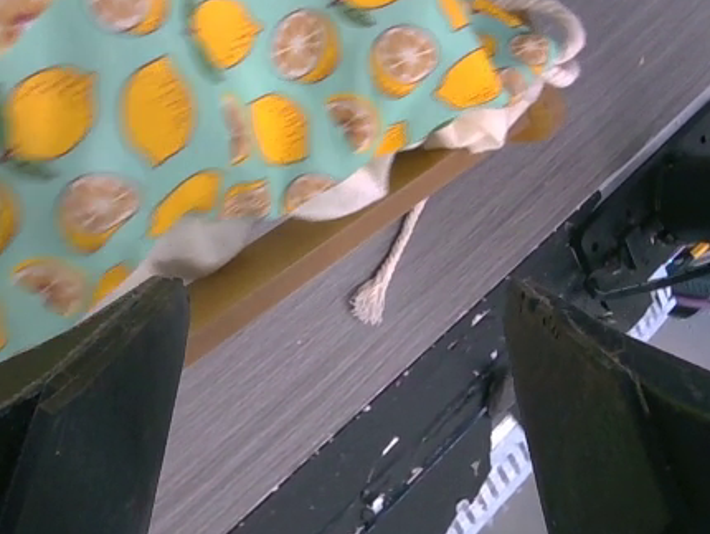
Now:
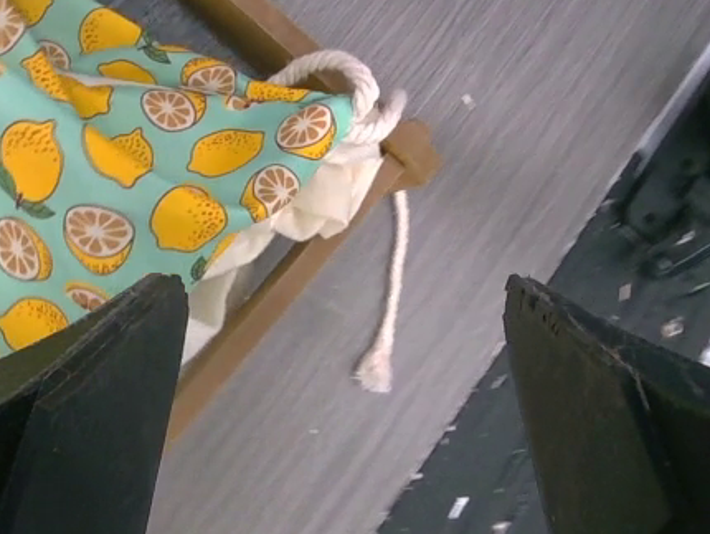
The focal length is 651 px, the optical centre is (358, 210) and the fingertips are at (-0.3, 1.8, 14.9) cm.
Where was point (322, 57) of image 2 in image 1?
[538, 1]
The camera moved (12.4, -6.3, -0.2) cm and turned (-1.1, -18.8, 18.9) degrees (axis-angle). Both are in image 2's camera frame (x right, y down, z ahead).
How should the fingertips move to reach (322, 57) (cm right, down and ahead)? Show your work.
Same point in image 1: (538, 1)
Lens distortion: small
Corrected for the turn = (538, 1) rotated by (1.1, 18.8, -18.9) degrees = (700, -136)
Parallax in x = 700 - 322 = 378 px
Pixels from centre = 700 - 358 = 342 px
Depth = (focal length * move right - pixels from centre * move ahead) / parallax = (651 * 12.4 - 342 * (-0.2)) / 378 = (8072.4 - (-68.4)) / 378 = 8140.8 / 378 = 21.5 cm
Right of the camera = (x - centre x) * depth / focal length = (322 - 358) * 21.5 / 651 = -1.2 cm
Down from the camera = (y - centre y) * depth / focal length = (57 - 210) * 21.5 / 651 = -5.1 cm
Offset = (right, down, depth) - fingertips = (-1.2, -5.1, 21.5) - (-0.3, 1.8, 14.9) = (-0.9, -6.9, 6.6) cm
Would closing now pinch that exact spot? no
